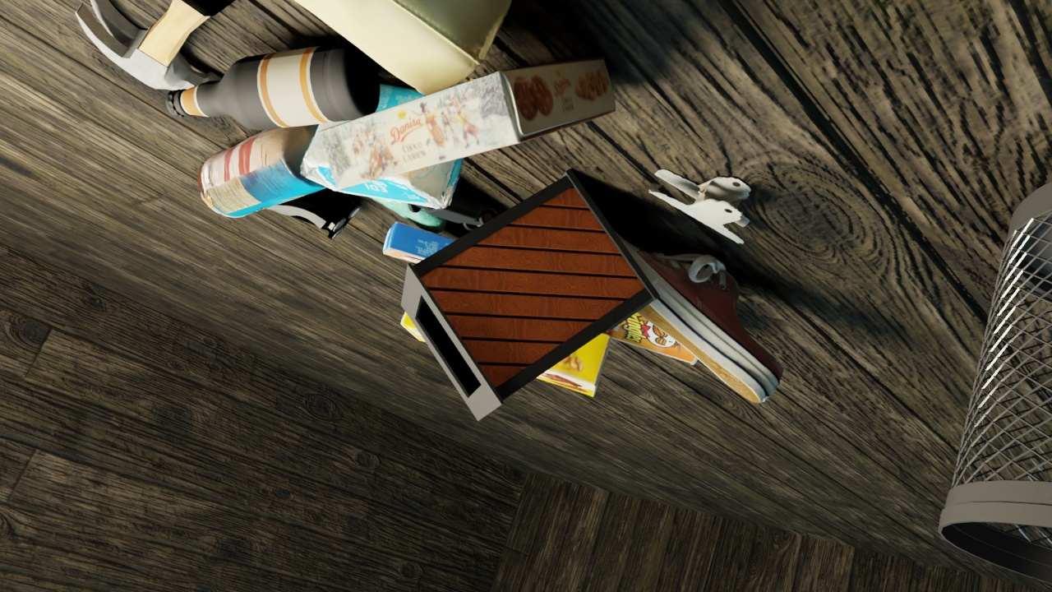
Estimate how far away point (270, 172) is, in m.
0.778
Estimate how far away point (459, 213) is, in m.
0.771
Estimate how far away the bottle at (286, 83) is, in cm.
61.9
